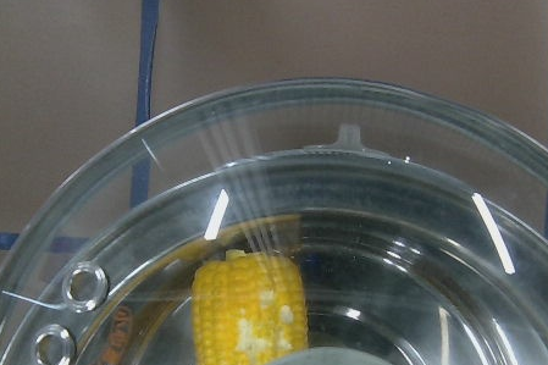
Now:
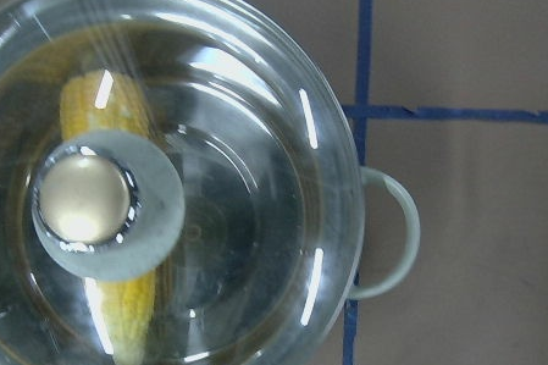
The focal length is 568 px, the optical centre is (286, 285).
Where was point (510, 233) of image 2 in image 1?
out of view
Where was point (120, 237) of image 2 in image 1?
out of view
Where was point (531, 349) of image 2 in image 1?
out of view
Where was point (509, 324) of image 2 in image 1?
out of view
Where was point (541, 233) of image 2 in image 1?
out of view
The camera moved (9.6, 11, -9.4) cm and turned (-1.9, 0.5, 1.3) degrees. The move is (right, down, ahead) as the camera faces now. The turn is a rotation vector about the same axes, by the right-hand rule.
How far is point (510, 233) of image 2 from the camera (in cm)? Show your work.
Same point in image 1: out of view, so can't triangulate
Depth by eye ≈ 42.0 cm
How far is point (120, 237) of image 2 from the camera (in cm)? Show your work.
Same point in image 1: out of view, so can't triangulate
Depth by eye ≈ 24.2 cm
